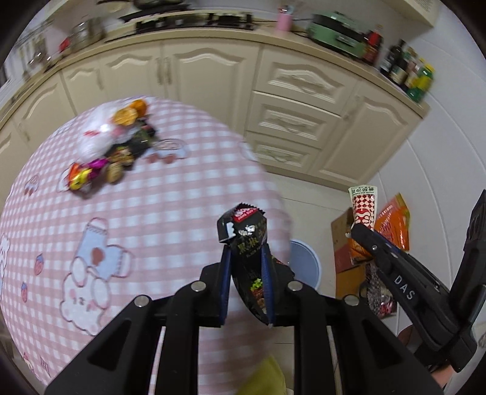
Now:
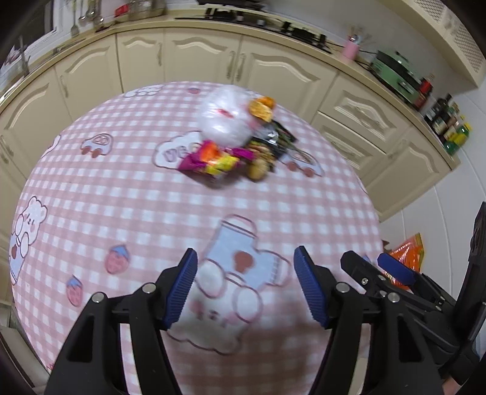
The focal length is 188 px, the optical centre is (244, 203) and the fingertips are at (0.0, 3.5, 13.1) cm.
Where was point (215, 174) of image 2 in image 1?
[79, 188]
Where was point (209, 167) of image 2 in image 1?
[72, 184]
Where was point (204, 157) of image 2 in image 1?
[70, 177]
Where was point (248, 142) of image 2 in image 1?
[111, 151]
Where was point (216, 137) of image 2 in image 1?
[81, 157]
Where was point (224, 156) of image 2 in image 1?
[81, 172]
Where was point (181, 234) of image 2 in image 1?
[65, 240]
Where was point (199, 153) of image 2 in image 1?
[69, 174]
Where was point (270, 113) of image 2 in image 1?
[134, 115]
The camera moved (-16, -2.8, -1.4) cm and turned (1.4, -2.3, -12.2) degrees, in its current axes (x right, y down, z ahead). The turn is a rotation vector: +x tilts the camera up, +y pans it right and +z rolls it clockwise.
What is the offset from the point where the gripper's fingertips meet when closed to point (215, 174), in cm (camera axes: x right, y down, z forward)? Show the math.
Match in image 1: (79, 188)
Lens distortion: too large to triangulate
Depth: about 18.3 cm
Right of the camera = (x - centre x) * depth / focal length = (215 - 244) * 18.3 / 188 = -2.8 cm
Down from the camera = (y - centre y) * depth / focal length = (174 - 203) * 18.3 / 188 = -2.8 cm
Offset = (right, down, depth) - fingertips = (-2.8, -2.8, 18.3) - (0.0, 3.5, 13.1) = (-2.8, -6.3, 5.2) cm
Between the fingers? no
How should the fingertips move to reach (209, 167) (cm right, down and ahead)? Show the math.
Match in image 1: (72, 184)
Lens distortion: too large to triangulate
Depth: about 17.6 cm
Right of the camera = (x - centre x) * depth / focal length = (209 - 244) * 17.6 / 188 = -3.3 cm
Down from the camera = (y - centre y) * depth / focal length = (167 - 203) * 17.6 / 188 = -3.4 cm
Offset = (right, down, depth) - fingertips = (-3.3, -3.4, 17.6) - (0.0, 3.5, 13.1) = (-3.3, -6.9, 4.5) cm
Between the fingers? no
